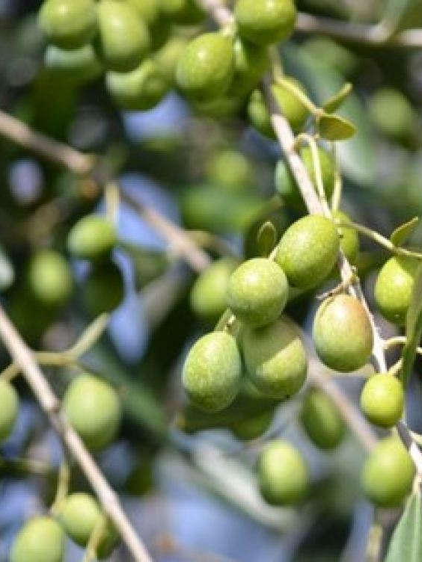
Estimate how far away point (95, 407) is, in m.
1.08
